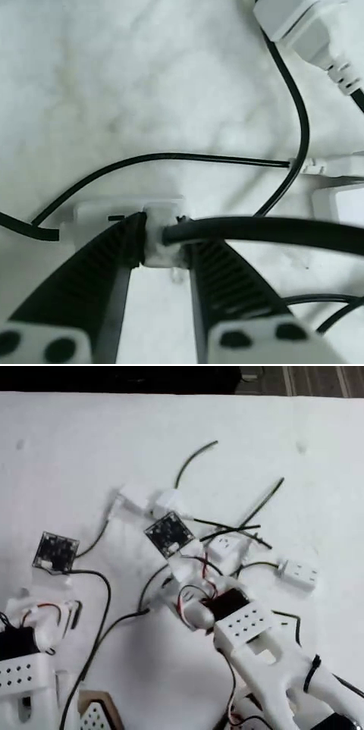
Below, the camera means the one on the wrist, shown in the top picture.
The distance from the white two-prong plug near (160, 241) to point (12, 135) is 9.5 centimeters.
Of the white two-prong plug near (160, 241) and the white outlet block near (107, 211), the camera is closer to the white two-prong plug.
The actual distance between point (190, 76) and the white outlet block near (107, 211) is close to 8.3 centimeters.
